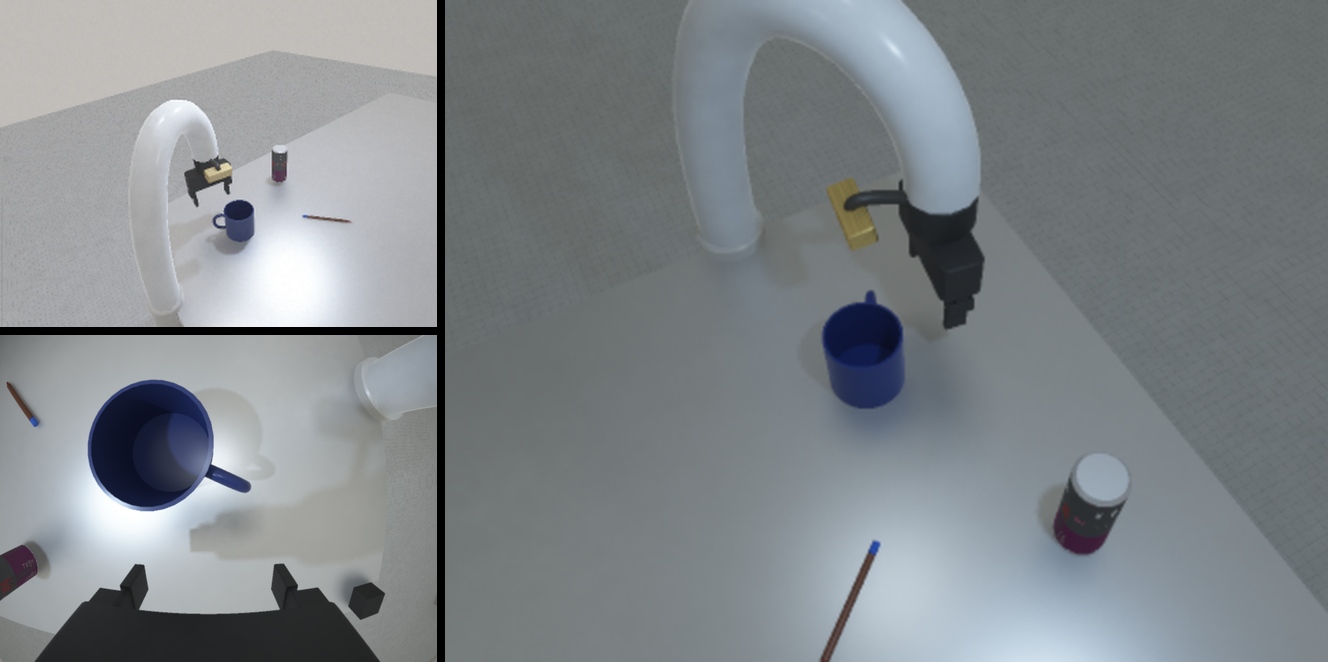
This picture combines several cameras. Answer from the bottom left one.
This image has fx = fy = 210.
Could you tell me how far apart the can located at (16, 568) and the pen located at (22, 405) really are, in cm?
About 22.7 cm.
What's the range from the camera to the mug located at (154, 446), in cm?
About 20.1 cm.
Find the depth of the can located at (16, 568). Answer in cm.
About 17.4 cm.
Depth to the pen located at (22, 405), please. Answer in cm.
About 17.8 cm.
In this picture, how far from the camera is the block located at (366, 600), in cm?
About 20.7 cm.
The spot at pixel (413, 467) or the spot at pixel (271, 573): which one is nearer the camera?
The spot at pixel (271, 573).
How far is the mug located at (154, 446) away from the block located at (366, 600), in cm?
About 32.6 cm.
